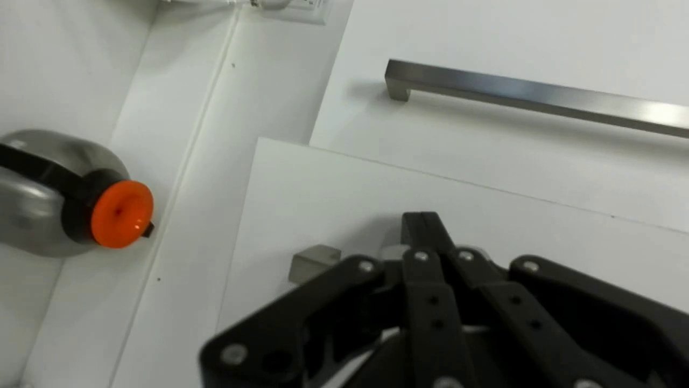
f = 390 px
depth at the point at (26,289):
24.0 inches
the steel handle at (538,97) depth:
8.9 inches
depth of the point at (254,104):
25.8 inches
